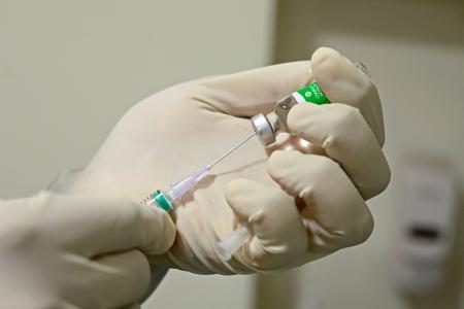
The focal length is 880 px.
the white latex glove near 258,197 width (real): 8 cm
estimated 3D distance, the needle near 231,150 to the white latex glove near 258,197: 5 cm
